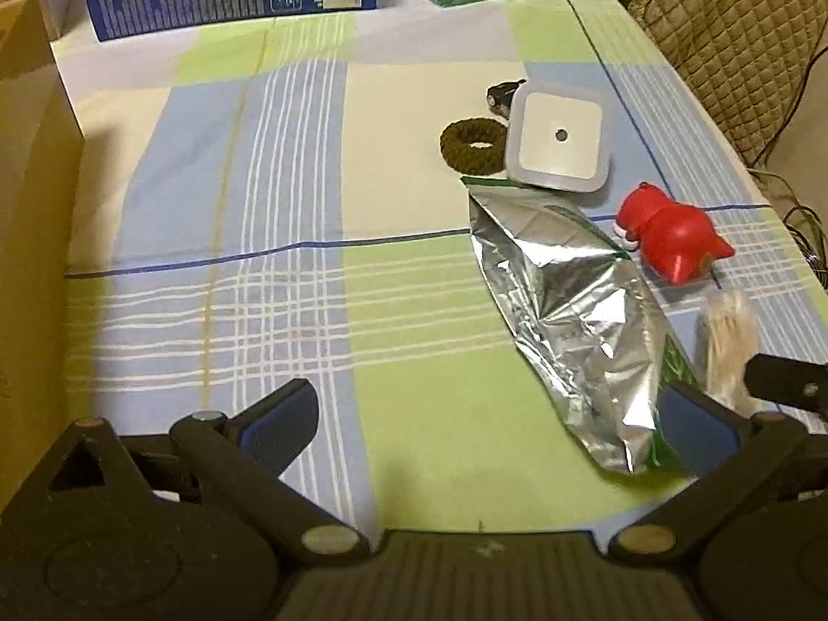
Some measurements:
Return the name of the smaller real object: the red toy or the silver foil pouch.
red toy
How do I get the red toy at pixel (674, 235) to the location of the silver foil pouch at pixel (582, 313)? Answer in camera directions: left/right, up/down, forward/back. Report lengths in m.
0.059 to the left, 0.039 down, 0.034 back
